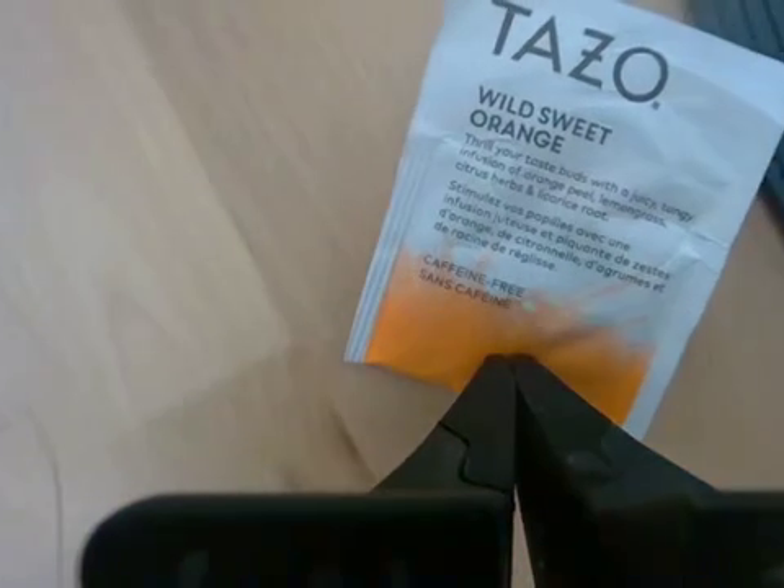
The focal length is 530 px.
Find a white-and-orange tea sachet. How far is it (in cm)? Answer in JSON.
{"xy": [561, 195], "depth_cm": 9.8}
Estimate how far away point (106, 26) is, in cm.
10.8
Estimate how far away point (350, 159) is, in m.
0.109
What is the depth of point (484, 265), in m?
0.101
